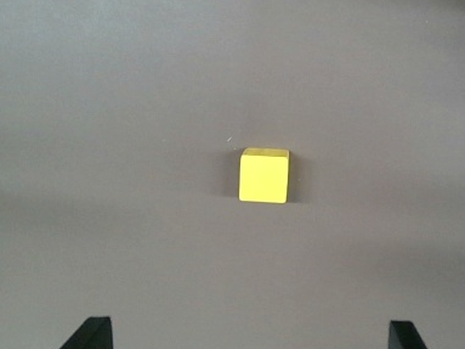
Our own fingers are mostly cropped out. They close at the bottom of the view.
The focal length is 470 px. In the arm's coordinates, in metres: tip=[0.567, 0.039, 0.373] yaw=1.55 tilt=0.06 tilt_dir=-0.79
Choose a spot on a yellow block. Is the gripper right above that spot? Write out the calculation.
Yellow block: at (262, 165)
Going straight down, the gripper lands at: (286, 168)
Error right in the picture ~ -0.024 m
Error up in the picture ~ 0.003 m
Picture right, in the arm's axes = (cos(yaw), sin(yaw)) = (cos(1.55), sin(1.55)) = (0.021, 1.000)
Picture up, in the arm's axes = (-sin(yaw), cos(yaw)) = (-1.000, 0.021)
Move = error right * picture right + error up * picture up = -0.024 * (0.021, 1.000) + 0.003 * (-1.000, 0.021) = (-0.004, -0.024) m
Target = tip + move = (0.567, 0.039) + (-0.004, -0.024) = (0.563, 0.015) m
Length of the move = sqrt((-0.004)**2 + (-0.024)**2) = 0.024 m
Lined up (within 0.02 m)? 0.024 >= 0.02, so no
